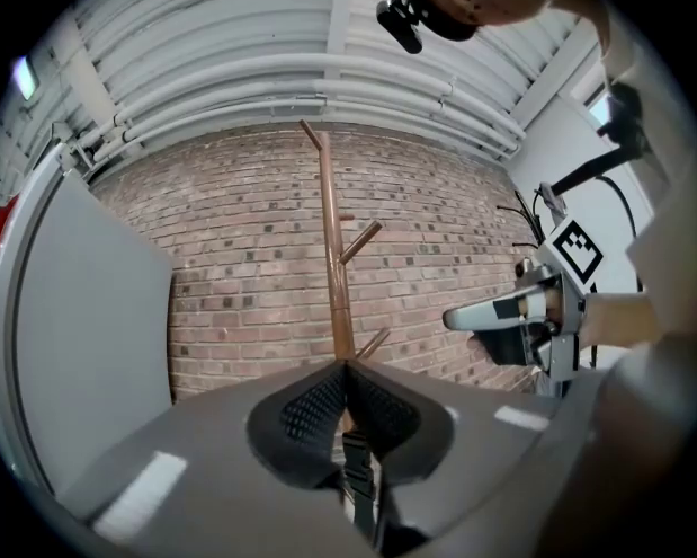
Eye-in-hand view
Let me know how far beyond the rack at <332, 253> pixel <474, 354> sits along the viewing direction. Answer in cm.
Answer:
About 34.6cm
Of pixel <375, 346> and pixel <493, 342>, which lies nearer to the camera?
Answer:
Pixel <493, 342>
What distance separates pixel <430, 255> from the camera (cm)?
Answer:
About 72.5cm
